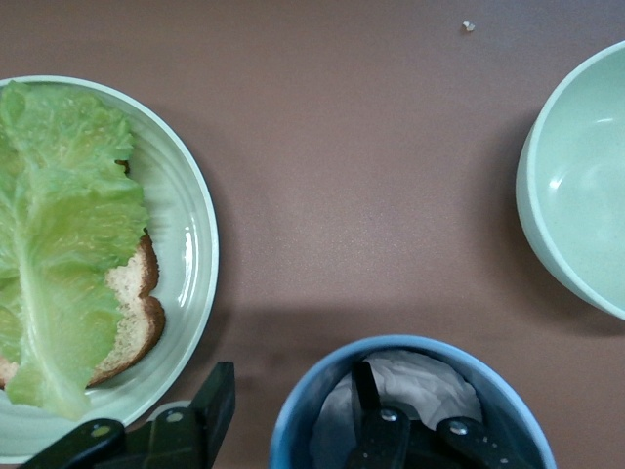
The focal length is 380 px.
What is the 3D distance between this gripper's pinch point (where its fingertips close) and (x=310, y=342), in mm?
49

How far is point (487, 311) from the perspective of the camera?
0.211 m

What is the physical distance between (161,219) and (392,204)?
0.435 feet

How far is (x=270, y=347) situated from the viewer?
21.3 centimetres

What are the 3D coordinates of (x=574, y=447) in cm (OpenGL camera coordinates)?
(13.9, -11.2, -20.1)

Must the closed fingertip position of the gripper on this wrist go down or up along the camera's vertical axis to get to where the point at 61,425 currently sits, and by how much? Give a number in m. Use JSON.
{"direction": "down", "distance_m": 0.036}

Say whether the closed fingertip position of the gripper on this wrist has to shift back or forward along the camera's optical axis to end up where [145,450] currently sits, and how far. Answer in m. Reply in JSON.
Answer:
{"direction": "back", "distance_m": 0.066}

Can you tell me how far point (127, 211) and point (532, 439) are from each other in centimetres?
21.1

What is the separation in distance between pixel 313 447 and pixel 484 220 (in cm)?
15.0

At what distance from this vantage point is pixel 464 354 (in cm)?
16.2

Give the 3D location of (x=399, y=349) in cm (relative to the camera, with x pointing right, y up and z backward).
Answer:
(4.0, -5.2, -17.8)

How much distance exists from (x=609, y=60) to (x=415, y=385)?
6.78 inches

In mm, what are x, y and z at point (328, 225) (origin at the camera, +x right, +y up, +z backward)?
(7, 8, -220)

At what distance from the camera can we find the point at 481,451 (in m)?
0.096

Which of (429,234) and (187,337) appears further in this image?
(429,234)

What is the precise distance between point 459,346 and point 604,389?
0.265 feet

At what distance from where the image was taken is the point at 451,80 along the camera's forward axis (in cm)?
22.7

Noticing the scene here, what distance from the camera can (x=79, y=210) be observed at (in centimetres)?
19.0

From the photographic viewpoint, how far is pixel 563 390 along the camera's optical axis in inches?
8.06

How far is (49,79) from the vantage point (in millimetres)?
201

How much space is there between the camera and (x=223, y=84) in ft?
0.761

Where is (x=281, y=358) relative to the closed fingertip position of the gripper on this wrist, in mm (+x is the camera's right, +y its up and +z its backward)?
(-9, -5, -48)

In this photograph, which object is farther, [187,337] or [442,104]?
[442,104]

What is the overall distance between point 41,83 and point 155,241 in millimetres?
103
